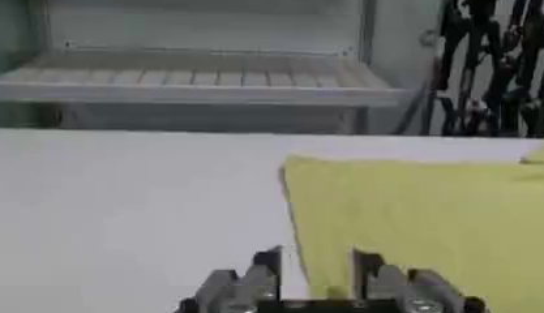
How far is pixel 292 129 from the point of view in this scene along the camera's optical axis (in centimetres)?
132.6

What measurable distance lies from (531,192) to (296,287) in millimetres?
269

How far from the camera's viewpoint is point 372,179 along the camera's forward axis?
0.409 m

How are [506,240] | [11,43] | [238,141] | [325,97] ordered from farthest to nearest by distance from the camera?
[11,43], [325,97], [238,141], [506,240]

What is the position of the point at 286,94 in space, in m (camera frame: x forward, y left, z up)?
(0.927, -0.032, 0.133)

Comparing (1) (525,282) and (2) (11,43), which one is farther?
(2) (11,43)

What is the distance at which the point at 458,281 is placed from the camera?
273 mm

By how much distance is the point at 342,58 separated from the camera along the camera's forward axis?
125.3 cm

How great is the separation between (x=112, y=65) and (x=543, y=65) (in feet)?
3.746

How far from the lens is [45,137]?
0.478 m

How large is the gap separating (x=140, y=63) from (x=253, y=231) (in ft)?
2.877

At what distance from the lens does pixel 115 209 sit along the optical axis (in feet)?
1.137

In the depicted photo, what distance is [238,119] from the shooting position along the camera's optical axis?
1300 mm

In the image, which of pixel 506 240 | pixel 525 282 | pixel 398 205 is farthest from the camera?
pixel 398 205

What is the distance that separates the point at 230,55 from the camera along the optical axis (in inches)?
47.80

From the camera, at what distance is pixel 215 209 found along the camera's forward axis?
0.351 meters

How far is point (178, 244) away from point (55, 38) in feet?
3.616

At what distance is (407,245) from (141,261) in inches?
7.30

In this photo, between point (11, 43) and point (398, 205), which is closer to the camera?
point (398, 205)

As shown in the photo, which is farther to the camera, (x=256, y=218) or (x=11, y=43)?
(x=11, y=43)

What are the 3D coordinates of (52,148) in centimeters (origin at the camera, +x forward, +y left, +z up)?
(45.2, 22.5, 0.9)

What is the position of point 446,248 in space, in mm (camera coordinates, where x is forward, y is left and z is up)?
(307, -127, -67)

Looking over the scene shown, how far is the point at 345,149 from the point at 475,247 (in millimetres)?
198
